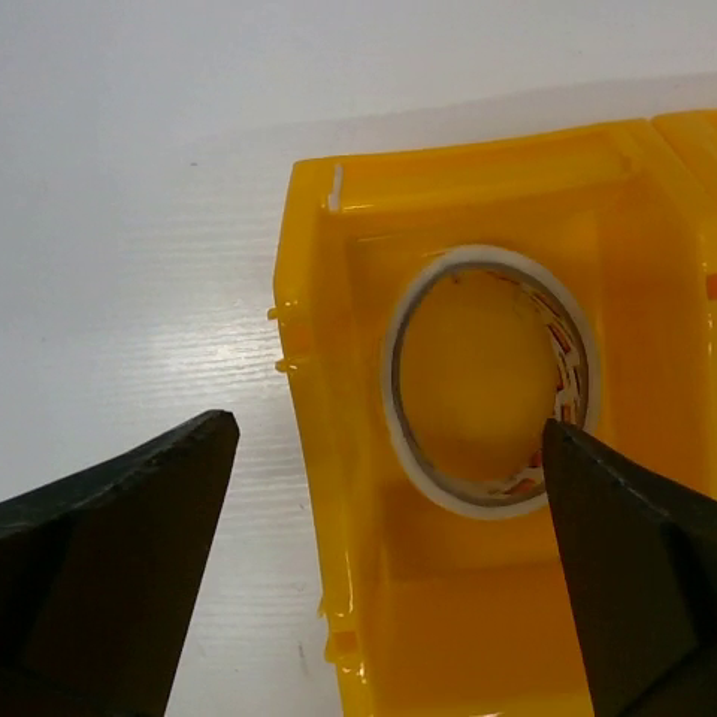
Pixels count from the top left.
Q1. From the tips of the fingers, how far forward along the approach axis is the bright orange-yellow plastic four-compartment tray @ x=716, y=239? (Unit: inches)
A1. About 1.6 in.

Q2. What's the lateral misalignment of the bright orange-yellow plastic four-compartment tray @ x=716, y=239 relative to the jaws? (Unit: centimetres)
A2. Right by 8.6 cm.

